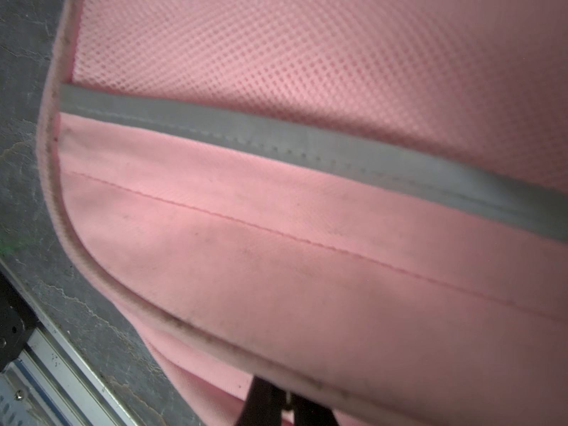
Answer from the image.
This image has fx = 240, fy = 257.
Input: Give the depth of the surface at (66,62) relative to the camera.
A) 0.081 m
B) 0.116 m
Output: A
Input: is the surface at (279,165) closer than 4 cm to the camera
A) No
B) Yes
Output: A
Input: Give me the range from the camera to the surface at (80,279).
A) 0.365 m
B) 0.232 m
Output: B
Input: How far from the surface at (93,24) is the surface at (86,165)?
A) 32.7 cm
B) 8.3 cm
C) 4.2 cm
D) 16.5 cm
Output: C
